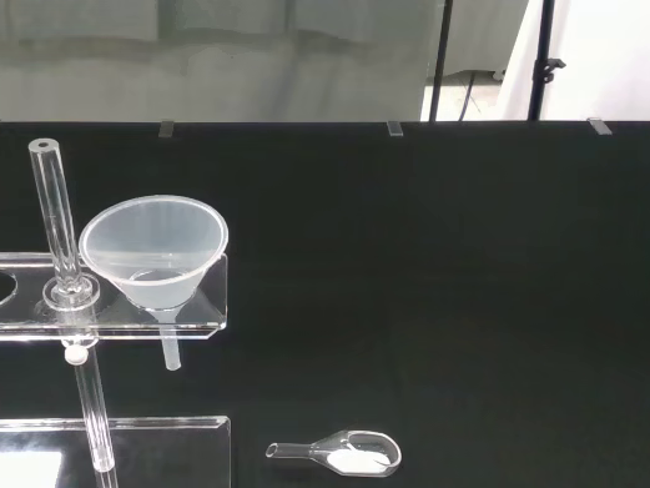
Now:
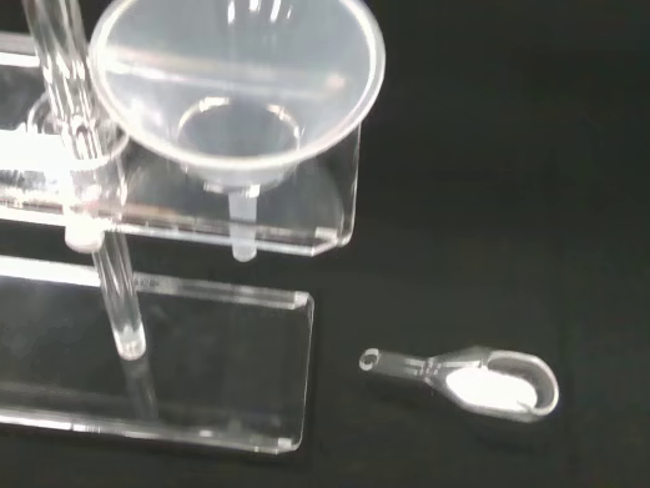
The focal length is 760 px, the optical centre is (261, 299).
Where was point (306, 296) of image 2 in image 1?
[224, 418]
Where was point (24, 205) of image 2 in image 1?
[40, 332]
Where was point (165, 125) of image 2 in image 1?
[119, 281]
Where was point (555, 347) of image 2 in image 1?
[400, 431]
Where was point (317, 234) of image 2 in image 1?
[208, 325]
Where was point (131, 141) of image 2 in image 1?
[101, 295]
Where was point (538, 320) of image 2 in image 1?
[386, 416]
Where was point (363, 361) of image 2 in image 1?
[268, 452]
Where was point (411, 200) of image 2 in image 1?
[292, 352]
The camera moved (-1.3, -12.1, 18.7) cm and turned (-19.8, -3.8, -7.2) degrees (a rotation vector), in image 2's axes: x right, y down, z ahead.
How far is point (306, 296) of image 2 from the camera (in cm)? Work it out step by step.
Same point in image 1: (224, 418)
Lens distortion: small
With the camera's turn undone = (224, 418) rotated by (19.8, 3.8, 7.2) degrees = (277, 151)
Shift in y = 151 - 296 = -145 px
Pixels from centre = 151 - 299 = -148 px
Depth = (focal length * move down - pixels from centre * move ahead) / shift = (760 * (-12.1) - (-148) * 18.7) / (-145) = (-9196 - (-2767.6)) / (-145) = -6428.4 / (-145) = 44.3 cm
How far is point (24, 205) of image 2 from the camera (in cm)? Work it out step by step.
Same point in image 1: (40, 332)
Lens distortion: small
With the camera's turn undone = (40, 332) rotated by (19.8, 3.8, 7.2) degrees = (99, 38)
Shift in y = 38 - 205 = -167 px
Pixels from centre = 38 - 299 = -261 px
Depth = (focal length * move down - pixels from centre * move ahead) / shift = (760 * (-12.1) - (-261) * 18.7) / (-167) = (-9196 - (-4880.7)) / (-167) = -4315.3 / (-167) = 25.8 cm
